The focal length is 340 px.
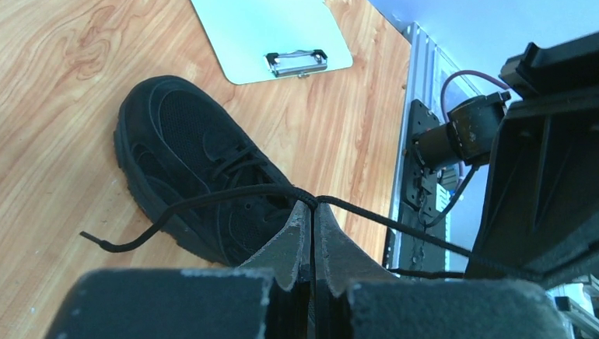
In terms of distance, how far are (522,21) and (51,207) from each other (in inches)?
30.56

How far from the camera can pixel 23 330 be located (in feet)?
0.69

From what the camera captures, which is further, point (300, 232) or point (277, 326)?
point (300, 232)

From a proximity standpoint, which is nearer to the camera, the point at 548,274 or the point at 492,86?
the point at 548,274

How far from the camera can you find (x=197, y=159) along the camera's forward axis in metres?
0.23

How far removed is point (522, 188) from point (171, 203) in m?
0.21

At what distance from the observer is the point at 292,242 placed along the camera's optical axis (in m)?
0.10

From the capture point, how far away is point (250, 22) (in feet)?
1.30

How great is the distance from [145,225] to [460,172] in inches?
19.56

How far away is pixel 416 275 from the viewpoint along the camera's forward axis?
43.7 cm

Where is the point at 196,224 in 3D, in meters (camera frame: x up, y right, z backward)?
(-0.039, -0.072, -0.241)

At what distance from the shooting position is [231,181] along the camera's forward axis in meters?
0.23

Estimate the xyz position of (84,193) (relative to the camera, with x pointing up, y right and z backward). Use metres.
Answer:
(-0.017, -0.156, -0.250)

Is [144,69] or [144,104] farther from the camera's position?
[144,69]

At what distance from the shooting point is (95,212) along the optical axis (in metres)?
0.25

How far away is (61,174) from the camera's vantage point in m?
0.25

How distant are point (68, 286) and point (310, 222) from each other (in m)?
0.20
